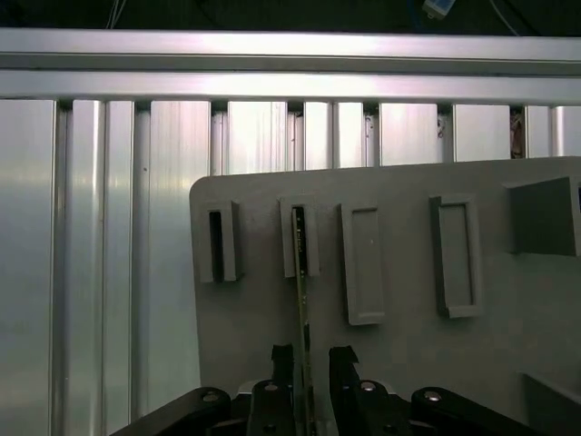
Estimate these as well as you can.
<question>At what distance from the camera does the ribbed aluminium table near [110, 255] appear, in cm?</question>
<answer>around 18.3 cm</answer>
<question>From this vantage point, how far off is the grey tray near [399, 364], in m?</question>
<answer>around 0.177 m</answer>
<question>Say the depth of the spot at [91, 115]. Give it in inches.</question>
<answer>around 7.3 in</answer>
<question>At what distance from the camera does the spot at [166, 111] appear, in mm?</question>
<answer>around 186 mm</answer>
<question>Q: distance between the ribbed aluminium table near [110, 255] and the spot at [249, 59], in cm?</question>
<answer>around 12.5 cm</answer>
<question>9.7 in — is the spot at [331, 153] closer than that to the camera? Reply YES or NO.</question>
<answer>YES</answer>
